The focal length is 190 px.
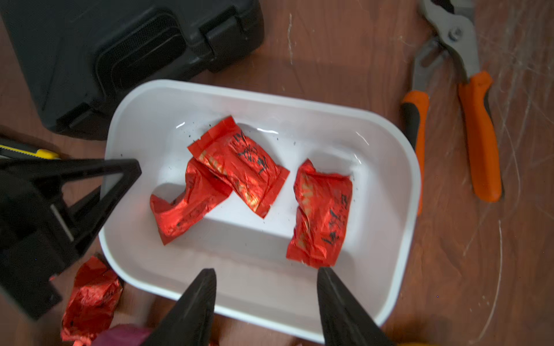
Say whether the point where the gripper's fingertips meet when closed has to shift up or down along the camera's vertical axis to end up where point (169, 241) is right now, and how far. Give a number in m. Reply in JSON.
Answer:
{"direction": "down", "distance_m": 0.022}

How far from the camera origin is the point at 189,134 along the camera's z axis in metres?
0.22

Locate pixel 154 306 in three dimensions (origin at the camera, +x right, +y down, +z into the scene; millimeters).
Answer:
(-139, 156, 236)

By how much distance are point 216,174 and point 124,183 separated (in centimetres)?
8.0

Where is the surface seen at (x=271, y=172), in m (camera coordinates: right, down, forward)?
(0.003, 0.002, 0.199)

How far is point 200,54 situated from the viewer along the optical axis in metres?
0.19

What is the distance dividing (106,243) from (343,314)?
0.633ft

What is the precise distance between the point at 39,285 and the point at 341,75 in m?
0.28

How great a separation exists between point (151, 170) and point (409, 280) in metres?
0.29

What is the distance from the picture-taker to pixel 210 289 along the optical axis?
0.267 ft

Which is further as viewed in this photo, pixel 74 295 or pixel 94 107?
pixel 74 295

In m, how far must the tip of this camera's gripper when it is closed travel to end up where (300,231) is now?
0.10

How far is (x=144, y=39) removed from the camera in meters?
0.18

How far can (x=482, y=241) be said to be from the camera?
0.19m

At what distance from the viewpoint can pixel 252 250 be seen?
0.711ft

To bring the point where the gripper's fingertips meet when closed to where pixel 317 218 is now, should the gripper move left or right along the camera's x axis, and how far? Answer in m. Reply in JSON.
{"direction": "right", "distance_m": 0.046}

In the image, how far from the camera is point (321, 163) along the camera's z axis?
207 mm

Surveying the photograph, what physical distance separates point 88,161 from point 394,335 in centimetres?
32.0

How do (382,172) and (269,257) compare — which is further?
(269,257)

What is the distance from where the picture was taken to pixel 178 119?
0.21 m

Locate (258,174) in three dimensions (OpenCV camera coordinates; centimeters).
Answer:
(-0.9, 0.4, 19.5)

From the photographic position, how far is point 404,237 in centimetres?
13.8

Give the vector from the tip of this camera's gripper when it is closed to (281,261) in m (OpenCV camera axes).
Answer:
(0.014, 0.043, 0.117)

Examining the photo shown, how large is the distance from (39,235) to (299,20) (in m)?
0.27
